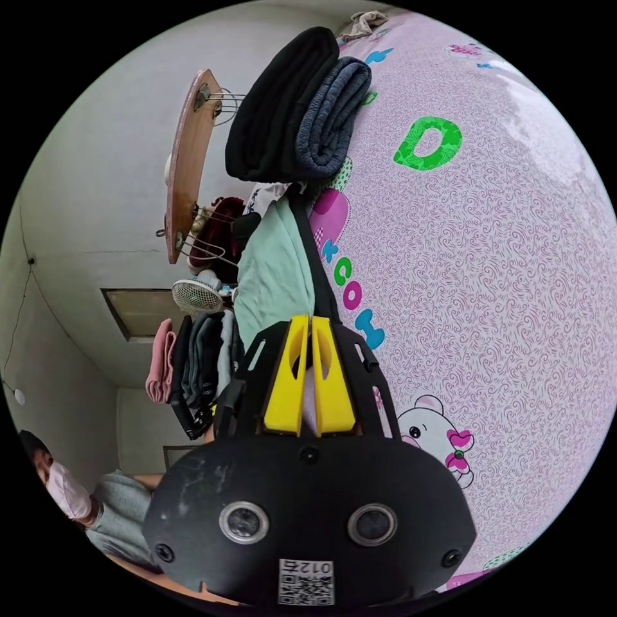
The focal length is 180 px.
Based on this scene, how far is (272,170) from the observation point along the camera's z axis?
51.5cm
